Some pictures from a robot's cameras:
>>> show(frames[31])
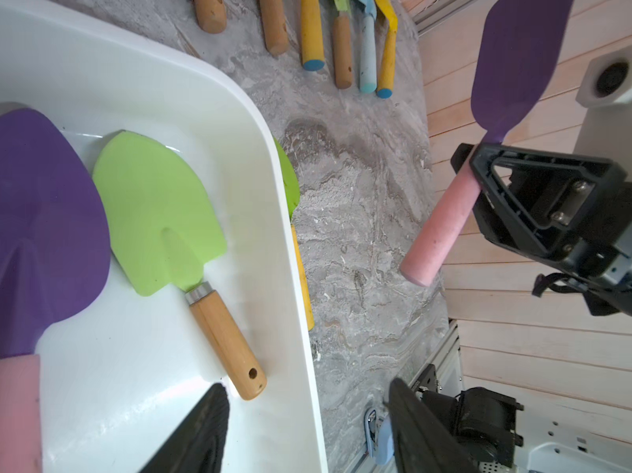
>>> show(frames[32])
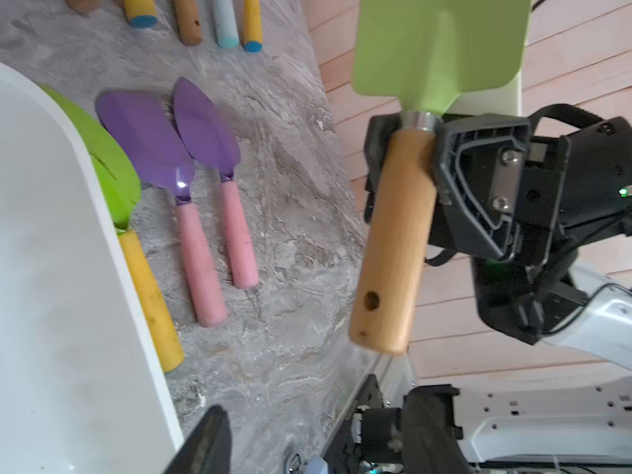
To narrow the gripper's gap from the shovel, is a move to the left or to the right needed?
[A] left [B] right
[A] left
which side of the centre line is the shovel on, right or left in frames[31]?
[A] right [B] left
[B] left
